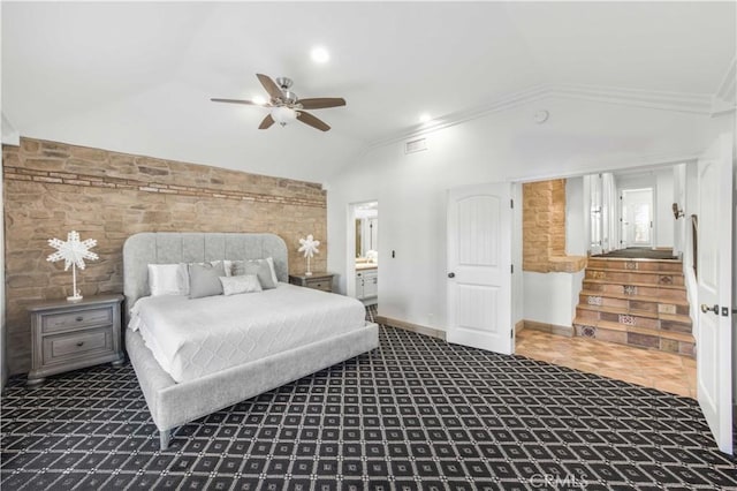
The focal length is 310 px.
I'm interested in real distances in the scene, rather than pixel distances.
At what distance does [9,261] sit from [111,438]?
99.1 inches

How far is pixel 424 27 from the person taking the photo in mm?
2582

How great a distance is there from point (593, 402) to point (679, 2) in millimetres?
2974

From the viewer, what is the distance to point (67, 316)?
10.4 ft

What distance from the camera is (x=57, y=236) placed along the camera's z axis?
353cm

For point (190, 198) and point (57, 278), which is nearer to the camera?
point (57, 278)

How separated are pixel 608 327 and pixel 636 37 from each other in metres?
3.60

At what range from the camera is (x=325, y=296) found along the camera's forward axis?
3.71 meters

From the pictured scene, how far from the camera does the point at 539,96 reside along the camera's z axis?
3.51 metres

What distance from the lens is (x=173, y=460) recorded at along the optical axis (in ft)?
6.69

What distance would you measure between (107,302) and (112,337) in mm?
403

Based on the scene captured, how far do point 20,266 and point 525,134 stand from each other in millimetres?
5879

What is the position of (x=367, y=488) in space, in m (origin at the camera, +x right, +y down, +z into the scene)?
(0.00, 1.44, 1.82)

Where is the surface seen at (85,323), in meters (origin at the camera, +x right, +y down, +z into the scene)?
(-3.02, 0.83, 3.27)

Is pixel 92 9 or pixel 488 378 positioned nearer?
pixel 92 9

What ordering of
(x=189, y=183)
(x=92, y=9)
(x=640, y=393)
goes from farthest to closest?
1. (x=189, y=183)
2. (x=640, y=393)
3. (x=92, y=9)

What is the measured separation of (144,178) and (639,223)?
42.4 feet

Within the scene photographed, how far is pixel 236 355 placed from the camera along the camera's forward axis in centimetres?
258

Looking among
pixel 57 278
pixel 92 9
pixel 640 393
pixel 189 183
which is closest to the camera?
pixel 92 9

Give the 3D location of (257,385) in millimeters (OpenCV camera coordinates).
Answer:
(-967, 1217, 2666)

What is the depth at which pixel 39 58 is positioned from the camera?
2.38 m

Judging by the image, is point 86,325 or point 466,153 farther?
point 466,153

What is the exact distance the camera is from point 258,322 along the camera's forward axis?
9.11 ft
